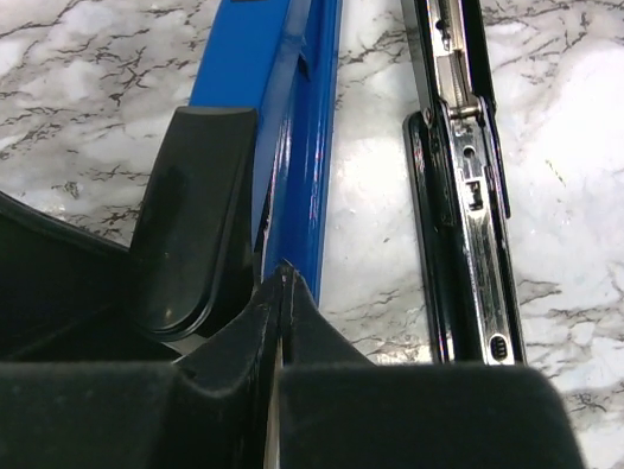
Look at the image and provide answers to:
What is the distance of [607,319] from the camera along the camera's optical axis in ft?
0.641

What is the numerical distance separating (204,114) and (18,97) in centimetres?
12.0

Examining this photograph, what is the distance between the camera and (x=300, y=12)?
0.149m

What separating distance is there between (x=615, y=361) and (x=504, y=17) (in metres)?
0.151

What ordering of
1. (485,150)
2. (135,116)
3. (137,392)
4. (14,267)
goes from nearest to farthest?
(137,392), (14,267), (485,150), (135,116)

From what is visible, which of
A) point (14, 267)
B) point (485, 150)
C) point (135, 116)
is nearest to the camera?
point (14, 267)

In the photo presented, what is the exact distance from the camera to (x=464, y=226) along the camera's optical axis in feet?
0.541

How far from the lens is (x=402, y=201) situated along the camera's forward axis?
0.637ft

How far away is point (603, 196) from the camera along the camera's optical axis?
0.194 m

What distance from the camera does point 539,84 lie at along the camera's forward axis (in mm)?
192

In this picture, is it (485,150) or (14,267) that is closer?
(14,267)

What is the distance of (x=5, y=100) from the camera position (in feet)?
0.633

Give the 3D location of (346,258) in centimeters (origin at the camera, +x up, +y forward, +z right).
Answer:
(-1.0, 19.5, 1.4)

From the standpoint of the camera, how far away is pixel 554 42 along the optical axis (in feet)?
0.629

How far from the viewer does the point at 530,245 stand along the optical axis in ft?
0.638

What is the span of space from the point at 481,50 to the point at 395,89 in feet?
0.124

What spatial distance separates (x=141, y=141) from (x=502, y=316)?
0.517ft

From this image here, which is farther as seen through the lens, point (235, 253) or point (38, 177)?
point (38, 177)

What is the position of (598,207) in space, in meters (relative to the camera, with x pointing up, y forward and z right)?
(0.011, 0.194, 0.119)

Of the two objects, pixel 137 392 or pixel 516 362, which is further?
pixel 516 362

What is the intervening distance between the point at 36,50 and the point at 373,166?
151 mm

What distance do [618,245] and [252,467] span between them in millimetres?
191

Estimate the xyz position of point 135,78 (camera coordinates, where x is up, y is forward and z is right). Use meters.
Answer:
(0.065, 0.193, -0.074)
